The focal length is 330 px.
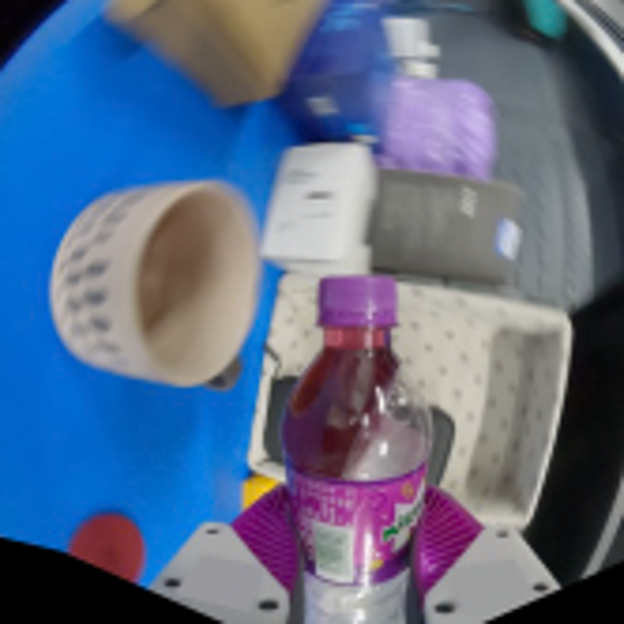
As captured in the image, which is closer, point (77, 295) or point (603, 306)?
point (77, 295)

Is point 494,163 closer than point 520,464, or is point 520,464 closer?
point 520,464

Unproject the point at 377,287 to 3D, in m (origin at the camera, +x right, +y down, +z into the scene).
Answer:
(0.021, -0.008, 0.104)

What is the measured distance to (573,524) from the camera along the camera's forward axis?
25.1 cm

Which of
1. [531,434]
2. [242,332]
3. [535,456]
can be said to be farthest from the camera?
[531,434]

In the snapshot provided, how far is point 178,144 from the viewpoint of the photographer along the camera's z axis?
0.21m

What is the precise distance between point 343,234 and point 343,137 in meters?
0.14

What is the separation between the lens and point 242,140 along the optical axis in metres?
0.28

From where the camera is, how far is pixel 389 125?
0.39 meters

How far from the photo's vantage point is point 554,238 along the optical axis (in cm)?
52.7

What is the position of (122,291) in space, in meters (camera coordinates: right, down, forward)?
(-0.070, -0.009, 0.105)

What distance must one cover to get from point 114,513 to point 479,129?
1.966 feet

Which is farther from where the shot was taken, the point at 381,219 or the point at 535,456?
the point at 381,219

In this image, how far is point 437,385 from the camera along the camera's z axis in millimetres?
383

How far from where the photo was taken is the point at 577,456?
12.74 inches

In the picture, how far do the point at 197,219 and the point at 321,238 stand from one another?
7.11 inches

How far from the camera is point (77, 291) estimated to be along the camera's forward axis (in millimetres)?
117

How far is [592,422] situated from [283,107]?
562 mm

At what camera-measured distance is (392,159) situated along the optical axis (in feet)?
1.34

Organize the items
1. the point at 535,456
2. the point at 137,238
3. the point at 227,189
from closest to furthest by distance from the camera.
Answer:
the point at 137,238 < the point at 227,189 < the point at 535,456

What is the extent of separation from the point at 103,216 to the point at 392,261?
351mm

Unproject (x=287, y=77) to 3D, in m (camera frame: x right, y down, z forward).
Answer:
(-0.034, -0.239, 0.267)

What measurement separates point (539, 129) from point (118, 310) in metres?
0.92
